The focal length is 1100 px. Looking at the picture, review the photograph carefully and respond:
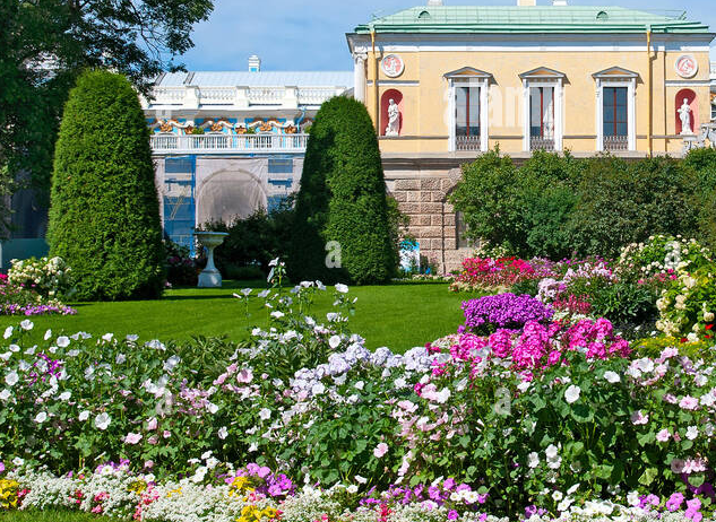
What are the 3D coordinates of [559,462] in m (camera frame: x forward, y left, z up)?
(5.60, -1.02, -1.02)

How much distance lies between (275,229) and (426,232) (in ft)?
28.9

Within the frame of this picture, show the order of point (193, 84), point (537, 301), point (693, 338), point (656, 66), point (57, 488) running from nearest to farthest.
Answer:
point (57, 488), point (693, 338), point (537, 301), point (656, 66), point (193, 84)

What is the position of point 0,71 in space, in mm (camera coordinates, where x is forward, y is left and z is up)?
(21491, 6659, 3595)

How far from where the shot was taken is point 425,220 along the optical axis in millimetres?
37272

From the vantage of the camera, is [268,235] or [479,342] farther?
[268,235]

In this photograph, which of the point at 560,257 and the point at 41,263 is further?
the point at 560,257

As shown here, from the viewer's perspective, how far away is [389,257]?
2408 cm

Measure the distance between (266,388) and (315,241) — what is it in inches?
670

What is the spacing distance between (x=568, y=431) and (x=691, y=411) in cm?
64

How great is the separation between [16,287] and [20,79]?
5497 millimetres

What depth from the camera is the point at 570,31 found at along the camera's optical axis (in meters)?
41.1

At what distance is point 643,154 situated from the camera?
40.0 meters

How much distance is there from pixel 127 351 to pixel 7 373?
0.78 meters

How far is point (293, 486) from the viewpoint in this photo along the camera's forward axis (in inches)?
249

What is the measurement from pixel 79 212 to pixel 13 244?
36.5 ft

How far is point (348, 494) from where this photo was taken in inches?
234

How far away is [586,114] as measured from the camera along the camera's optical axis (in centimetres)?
4119

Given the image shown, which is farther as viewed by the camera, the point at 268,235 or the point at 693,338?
the point at 268,235

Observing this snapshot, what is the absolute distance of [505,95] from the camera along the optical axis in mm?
41291

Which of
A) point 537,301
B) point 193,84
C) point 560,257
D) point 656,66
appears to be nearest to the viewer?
point 537,301

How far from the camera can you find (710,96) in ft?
146

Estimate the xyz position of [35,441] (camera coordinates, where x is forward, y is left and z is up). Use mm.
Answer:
(7219, 1955, -1091)
